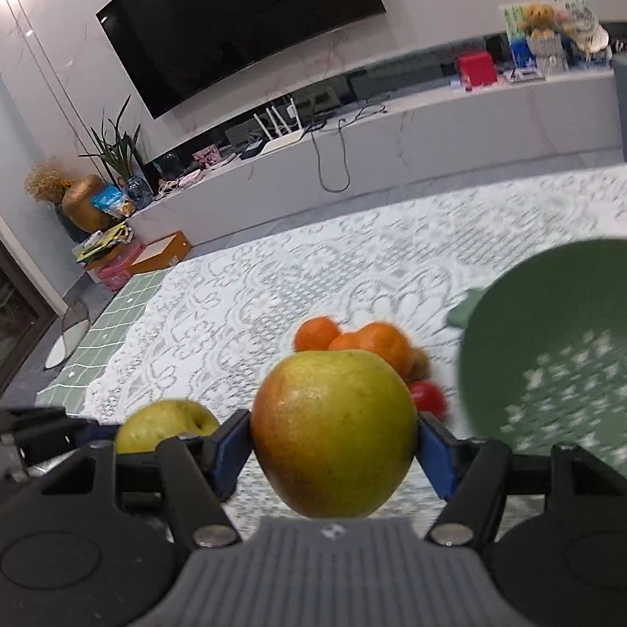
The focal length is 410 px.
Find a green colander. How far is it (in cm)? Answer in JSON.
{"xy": [620, 348], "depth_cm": 24.1}
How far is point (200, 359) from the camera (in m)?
0.455
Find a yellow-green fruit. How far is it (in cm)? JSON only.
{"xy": [333, 418], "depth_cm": 11.2}
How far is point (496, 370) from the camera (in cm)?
23.4
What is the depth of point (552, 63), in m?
1.141
